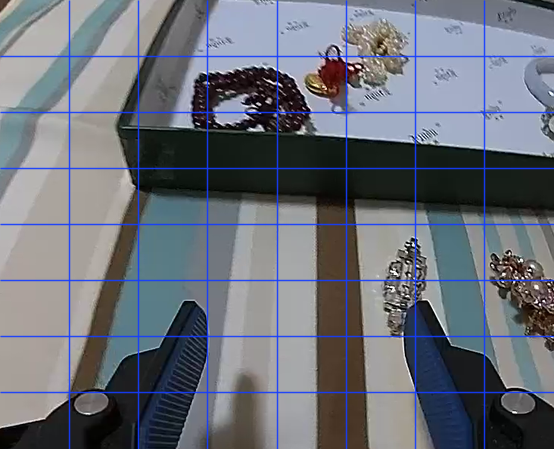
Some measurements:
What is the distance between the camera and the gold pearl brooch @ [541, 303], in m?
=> around 0.163 m
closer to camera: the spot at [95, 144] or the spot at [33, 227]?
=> the spot at [33, 227]
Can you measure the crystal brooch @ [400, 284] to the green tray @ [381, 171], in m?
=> around 0.049 m
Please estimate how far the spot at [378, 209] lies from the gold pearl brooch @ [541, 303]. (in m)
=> around 0.083 m
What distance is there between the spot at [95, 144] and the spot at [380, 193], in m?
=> around 0.142 m
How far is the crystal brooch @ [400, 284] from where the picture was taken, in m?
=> around 0.177 m
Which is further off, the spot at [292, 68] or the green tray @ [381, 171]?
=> the spot at [292, 68]
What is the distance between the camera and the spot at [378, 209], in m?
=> around 0.205 m
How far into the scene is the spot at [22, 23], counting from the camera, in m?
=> around 0.320 m
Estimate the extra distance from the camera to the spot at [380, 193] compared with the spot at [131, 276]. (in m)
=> around 0.029 m
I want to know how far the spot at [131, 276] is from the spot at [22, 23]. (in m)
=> around 0.282 m
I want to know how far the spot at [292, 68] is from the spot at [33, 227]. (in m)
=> around 0.175 m
